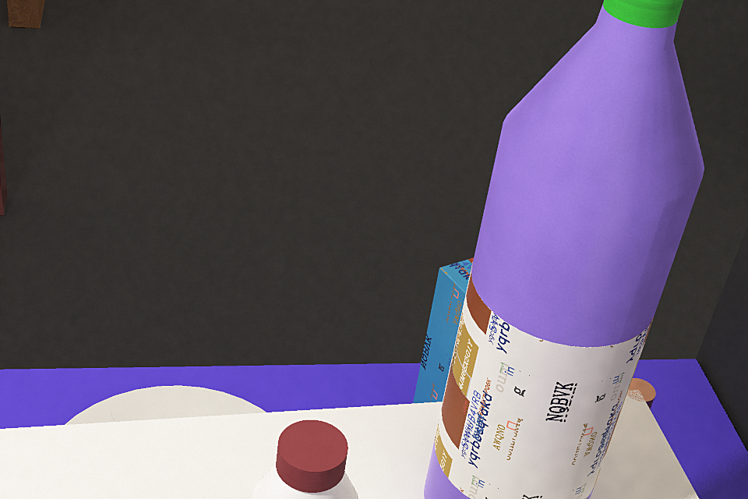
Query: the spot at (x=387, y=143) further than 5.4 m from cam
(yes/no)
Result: no
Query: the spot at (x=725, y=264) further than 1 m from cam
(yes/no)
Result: yes
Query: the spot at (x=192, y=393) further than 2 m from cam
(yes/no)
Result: no
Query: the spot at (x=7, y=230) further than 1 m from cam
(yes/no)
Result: yes
